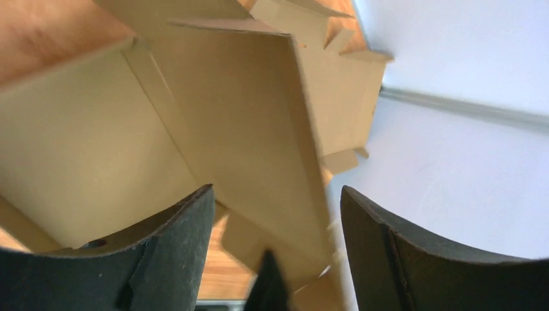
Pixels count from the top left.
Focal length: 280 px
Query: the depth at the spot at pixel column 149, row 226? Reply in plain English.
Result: That's 9.0 centimetres.
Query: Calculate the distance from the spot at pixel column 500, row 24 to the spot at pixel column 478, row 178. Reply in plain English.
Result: Estimated: 35.2 centimetres.
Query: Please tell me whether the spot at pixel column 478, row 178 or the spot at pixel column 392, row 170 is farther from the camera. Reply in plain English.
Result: The spot at pixel column 392, row 170 is more distant.
